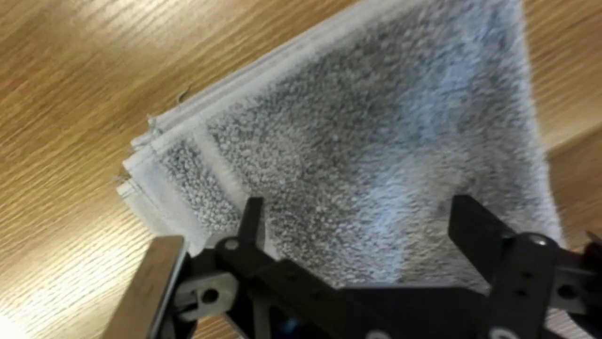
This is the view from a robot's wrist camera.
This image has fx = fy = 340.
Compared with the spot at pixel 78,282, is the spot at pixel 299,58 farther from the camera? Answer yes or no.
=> no
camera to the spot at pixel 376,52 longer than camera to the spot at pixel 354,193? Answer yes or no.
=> no
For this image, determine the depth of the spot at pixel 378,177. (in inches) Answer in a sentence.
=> The depth of the spot at pixel 378,177 is 6.7 inches.
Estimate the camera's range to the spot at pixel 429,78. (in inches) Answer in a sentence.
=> The estimated depth of the spot at pixel 429,78 from the camera is 6.1 inches.
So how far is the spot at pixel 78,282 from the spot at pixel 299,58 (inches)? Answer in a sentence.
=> Taking depth into account, the spot at pixel 78,282 and the spot at pixel 299,58 are 7.1 inches apart.
